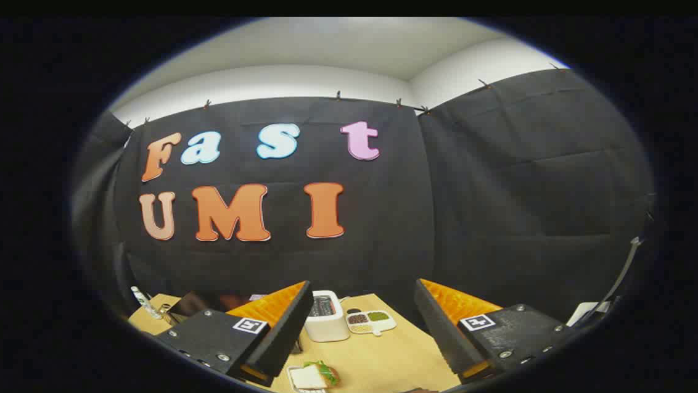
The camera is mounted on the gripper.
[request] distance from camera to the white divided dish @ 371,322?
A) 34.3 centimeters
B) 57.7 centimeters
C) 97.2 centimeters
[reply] B
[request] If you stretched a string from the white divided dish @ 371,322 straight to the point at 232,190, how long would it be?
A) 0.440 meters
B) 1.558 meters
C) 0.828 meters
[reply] C
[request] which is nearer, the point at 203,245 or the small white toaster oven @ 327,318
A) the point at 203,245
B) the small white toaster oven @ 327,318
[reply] B
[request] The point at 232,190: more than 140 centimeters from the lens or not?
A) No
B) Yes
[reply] A
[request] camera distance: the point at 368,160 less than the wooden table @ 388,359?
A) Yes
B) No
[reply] B
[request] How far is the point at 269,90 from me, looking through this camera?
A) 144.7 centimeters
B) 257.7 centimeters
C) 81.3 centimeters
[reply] A
